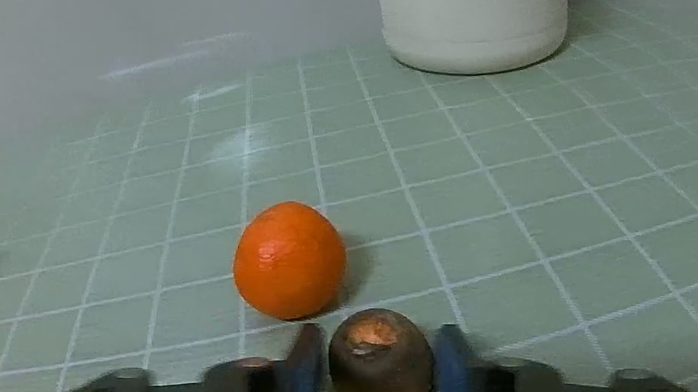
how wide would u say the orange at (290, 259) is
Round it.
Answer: Around 4 centimeters.
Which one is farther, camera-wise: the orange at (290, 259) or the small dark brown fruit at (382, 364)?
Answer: The orange.
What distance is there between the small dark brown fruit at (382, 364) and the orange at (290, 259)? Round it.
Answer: Around 5 centimeters.
